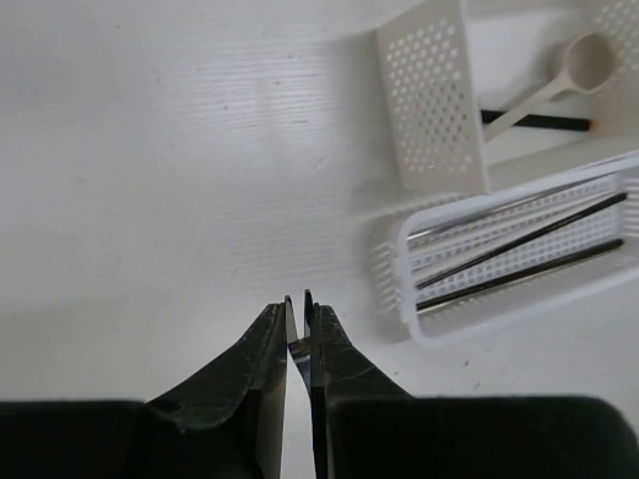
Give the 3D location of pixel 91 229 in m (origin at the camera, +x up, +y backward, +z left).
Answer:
(0.006, -0.304, 0.145)

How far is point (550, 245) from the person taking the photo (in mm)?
431

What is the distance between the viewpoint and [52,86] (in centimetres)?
28.7

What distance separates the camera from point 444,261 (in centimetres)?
39.1

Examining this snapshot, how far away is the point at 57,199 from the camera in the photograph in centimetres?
29.5

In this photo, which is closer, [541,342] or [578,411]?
[578,411]

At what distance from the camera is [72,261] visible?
30.2cm

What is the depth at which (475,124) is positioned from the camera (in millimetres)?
276

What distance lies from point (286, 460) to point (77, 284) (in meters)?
0.240

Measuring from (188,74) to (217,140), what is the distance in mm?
45

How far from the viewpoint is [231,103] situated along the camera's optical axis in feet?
1.061

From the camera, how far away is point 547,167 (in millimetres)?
338

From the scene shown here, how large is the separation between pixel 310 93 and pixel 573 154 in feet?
0.662

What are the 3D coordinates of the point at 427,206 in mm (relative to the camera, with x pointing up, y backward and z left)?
(26, -384, -86)

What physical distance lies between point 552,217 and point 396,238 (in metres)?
0.174

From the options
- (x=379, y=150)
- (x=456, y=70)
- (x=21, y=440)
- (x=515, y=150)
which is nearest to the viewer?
(x=21, y=440)

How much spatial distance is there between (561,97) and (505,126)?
0.066 meters

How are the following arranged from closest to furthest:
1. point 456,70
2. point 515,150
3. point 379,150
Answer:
point 456,70 → point 379,150 → point 515,150

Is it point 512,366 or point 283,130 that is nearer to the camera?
point 283,130

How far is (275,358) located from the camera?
102 millimetres

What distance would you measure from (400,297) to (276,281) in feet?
0.300

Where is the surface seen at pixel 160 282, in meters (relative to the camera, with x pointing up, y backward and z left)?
(-0.029, -0.322, 0.108)

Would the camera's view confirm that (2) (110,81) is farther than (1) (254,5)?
No
